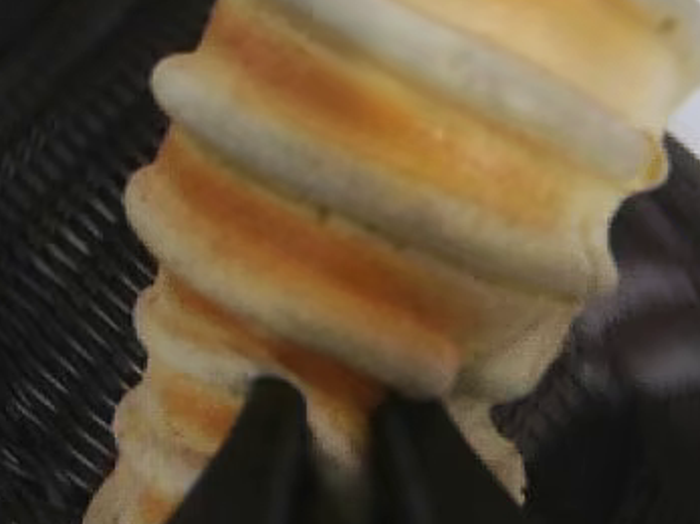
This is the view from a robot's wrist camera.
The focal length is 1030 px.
Q1. Straight-line distance, the bread at (416,132) to the spot at pixel (594,454), in cm? Return JSON.
A1. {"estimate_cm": 19.1}

Q2. What is the distance between the camera and the bread at (416,132), in cm? Return JSON.
A2. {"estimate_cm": 10.3}

Q3. the depth at the spot at pixel (23,498), in cm? Return JSON.
A3. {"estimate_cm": 24.6}

Q4. depth from camera for the spot at pixel (144,67)
Use cm. Return JSON.
A4. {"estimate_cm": 24.6}

Q5. the camera and the spot at pixel (616,466) more than 60 centimetres apart? Return JSON.
A5. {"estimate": false}

Q6. what depth is the spot at pixel (113,19) at
Use cm. Return JSON.
A6. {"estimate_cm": 24.6}

Q7. If you measured from the camera, would the spot at pixel (190,339) or the spot at pixel (594,454) be closer? Return JSON.
A7. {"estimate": "spot at pixel (190,339)"}

